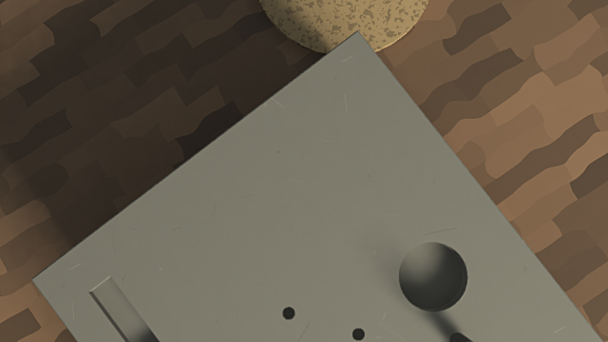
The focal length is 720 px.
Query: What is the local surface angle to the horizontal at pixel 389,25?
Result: 0 degrees
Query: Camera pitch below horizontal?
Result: 86 degrees
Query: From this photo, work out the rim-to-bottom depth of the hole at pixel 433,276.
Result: 0.4 in
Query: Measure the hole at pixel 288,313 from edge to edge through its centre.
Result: 0.2 in
